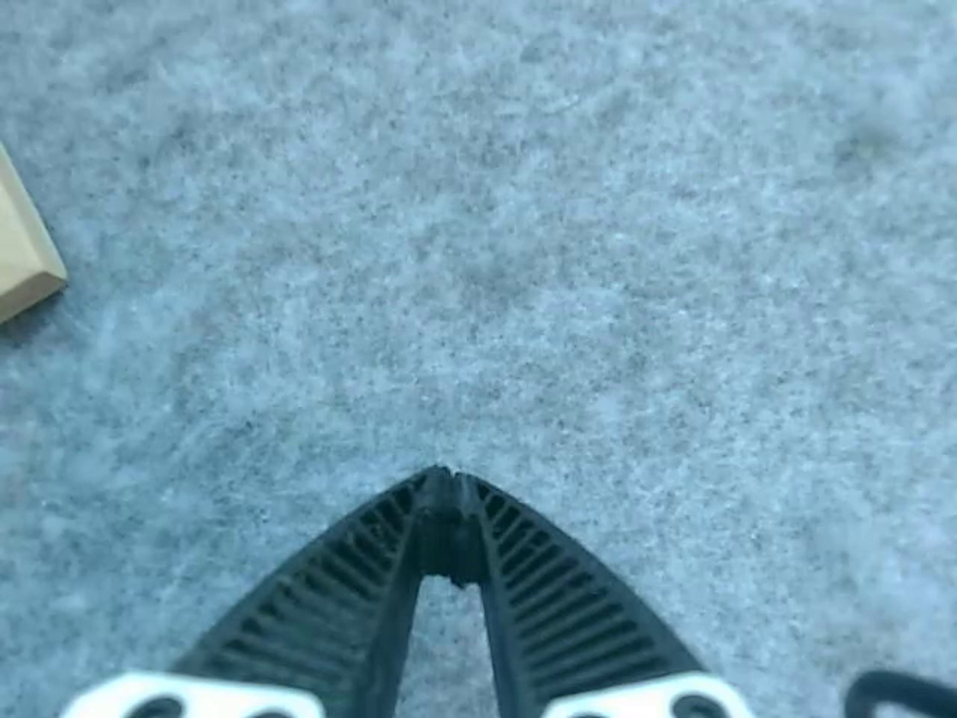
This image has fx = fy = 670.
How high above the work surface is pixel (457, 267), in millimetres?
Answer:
0mm.
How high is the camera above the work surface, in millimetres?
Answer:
136mm.
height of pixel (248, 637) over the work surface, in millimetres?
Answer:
48mm.
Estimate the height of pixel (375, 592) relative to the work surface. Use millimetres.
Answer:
40mm.
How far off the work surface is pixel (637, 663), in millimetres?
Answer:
48mm.
